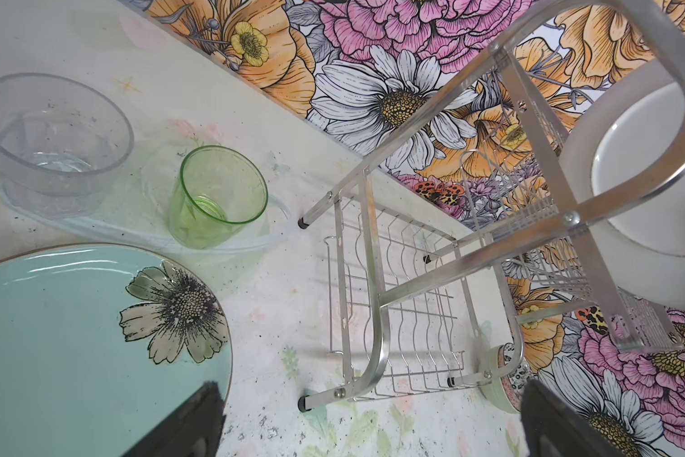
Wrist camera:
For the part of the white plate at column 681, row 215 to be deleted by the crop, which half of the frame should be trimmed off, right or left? right
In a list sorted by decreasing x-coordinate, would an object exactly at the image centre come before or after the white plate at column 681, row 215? after
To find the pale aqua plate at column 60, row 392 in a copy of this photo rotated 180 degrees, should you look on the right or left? right
